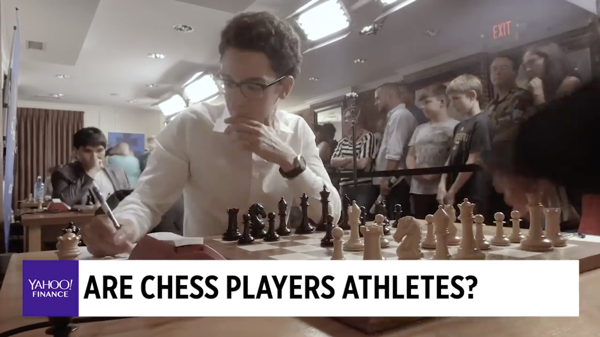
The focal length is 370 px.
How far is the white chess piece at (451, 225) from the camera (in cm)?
73.7
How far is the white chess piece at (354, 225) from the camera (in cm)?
69.4
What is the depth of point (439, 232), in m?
0.521
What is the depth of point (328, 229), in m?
0.732
